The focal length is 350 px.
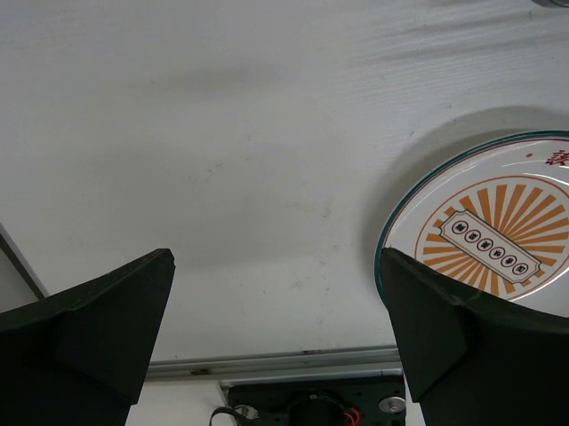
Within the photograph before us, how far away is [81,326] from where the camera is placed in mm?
86

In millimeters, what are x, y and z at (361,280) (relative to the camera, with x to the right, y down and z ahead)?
(66, 55, 309)

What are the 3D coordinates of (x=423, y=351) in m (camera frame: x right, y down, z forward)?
(0.041, 0.040, 0.103)

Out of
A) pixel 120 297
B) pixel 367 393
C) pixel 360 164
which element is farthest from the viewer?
pixel 367 393

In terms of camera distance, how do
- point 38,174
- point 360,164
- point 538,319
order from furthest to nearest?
point 38,174
point 360,164
point 538,319

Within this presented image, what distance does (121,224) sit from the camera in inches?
11.70

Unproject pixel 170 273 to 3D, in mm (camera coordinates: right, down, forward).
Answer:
(-50, 24, 149)

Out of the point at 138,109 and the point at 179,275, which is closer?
the point at 138,109

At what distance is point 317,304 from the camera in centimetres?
32.7

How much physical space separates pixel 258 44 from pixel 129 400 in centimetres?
20.5

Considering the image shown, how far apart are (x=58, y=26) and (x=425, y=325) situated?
27.4 cm

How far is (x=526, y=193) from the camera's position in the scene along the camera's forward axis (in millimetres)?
254

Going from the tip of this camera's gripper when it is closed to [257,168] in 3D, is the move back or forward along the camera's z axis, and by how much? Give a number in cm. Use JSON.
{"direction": "forward", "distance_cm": 11.4}

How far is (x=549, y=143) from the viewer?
226 millimetres

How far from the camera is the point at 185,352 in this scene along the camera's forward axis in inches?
14.77

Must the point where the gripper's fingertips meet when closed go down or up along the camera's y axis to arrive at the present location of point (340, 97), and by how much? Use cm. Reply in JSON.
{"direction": "up", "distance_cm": 9.8}

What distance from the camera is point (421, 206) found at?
0.263 meters

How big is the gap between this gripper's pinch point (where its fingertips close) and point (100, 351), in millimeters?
74

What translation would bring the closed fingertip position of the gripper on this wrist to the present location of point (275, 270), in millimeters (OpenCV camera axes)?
(-5, 30, 161)

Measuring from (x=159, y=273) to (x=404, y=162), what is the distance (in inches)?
7.46

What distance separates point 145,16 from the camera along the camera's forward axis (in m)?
0.217

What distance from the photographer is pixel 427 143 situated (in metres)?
0.245

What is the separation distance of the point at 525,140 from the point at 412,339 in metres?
0.191

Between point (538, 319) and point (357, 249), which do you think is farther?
point (357, 249)

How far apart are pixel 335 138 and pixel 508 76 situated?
116 millimetres

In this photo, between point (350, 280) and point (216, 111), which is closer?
point (216, 111)
